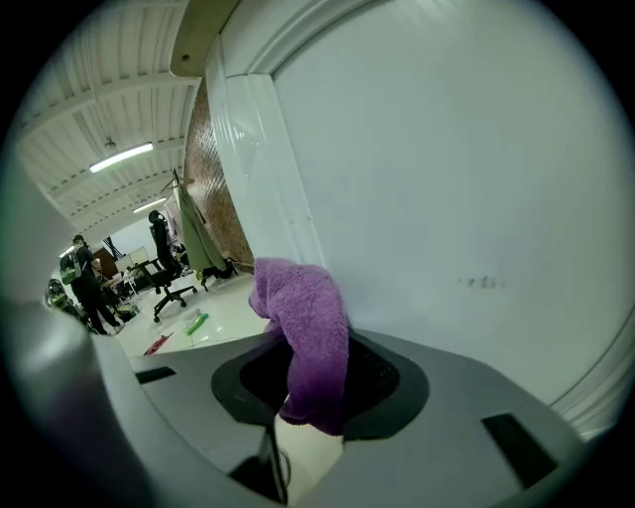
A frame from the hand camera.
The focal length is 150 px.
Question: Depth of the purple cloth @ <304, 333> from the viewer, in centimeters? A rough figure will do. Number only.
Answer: 7

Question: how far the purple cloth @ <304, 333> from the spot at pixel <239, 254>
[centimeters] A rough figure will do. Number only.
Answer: 190

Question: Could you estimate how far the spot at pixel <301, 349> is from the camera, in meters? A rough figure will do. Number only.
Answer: 0.07

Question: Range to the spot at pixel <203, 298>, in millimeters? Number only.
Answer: 1384

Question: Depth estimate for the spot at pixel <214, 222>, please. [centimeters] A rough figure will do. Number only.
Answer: 195

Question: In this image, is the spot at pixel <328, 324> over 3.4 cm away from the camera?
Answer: Yes

